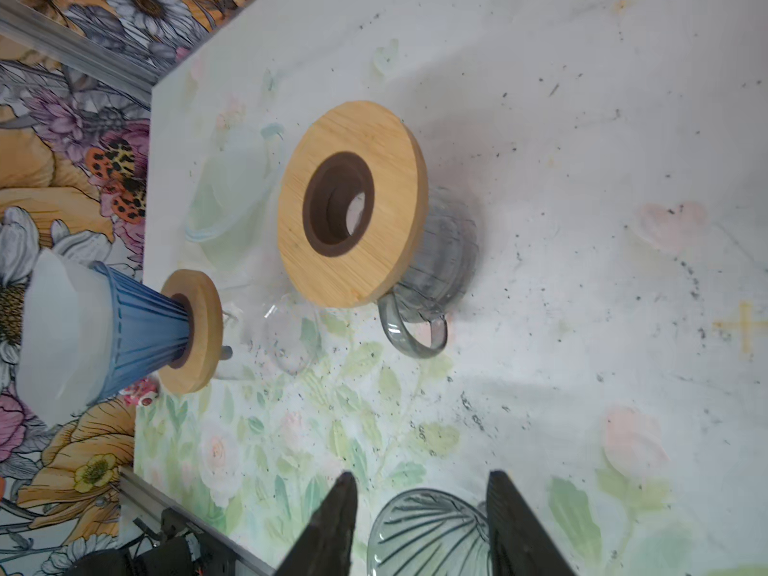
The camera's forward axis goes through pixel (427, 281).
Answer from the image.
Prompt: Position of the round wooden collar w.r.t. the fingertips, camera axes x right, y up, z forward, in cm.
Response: [-18.1, 3.2, 16.4]

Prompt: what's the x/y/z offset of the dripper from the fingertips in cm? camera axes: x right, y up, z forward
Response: [-19.4, 3.6, 13.1]

